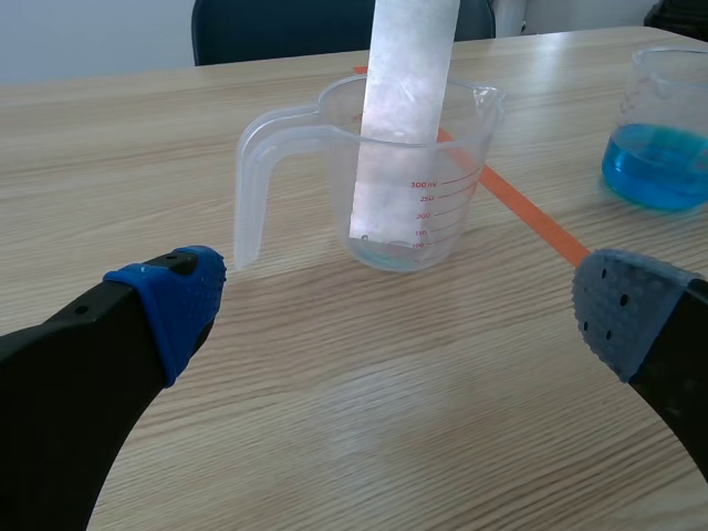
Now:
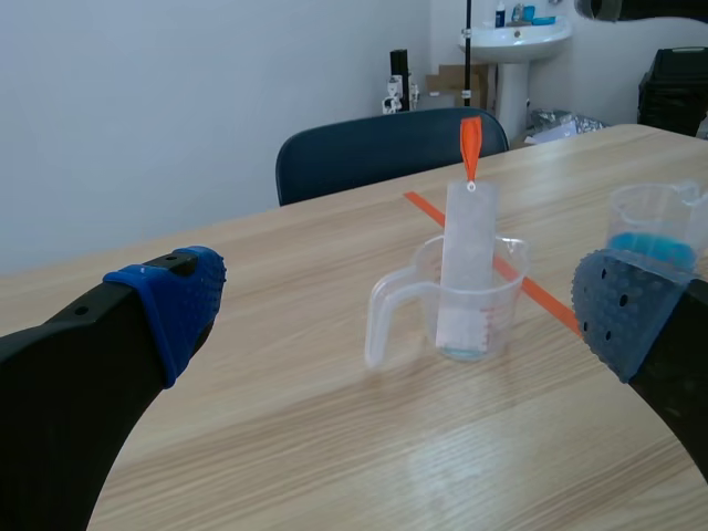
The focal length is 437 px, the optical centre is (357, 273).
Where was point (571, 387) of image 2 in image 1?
[540, 323]
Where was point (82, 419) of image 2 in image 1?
on the gripper
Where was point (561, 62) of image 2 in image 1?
out of view
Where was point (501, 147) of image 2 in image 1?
[487, 34]
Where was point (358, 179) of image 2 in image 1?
[305, 52]
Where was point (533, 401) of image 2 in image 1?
[480, 338]
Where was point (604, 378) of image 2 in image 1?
hidden
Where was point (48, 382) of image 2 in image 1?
on the gripper
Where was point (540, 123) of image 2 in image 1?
hidden
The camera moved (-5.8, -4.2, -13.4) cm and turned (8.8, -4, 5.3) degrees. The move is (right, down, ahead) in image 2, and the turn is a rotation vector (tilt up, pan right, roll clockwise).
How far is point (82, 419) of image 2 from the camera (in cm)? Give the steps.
Match in image 1: it moves with the camera, so can't triangulate
Depth by eye ≈ 7.1 cm
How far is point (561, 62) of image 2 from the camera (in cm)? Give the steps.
Match in image 1: out of view, so can't triangulate
Depth by eye ≈ 242.2 cm
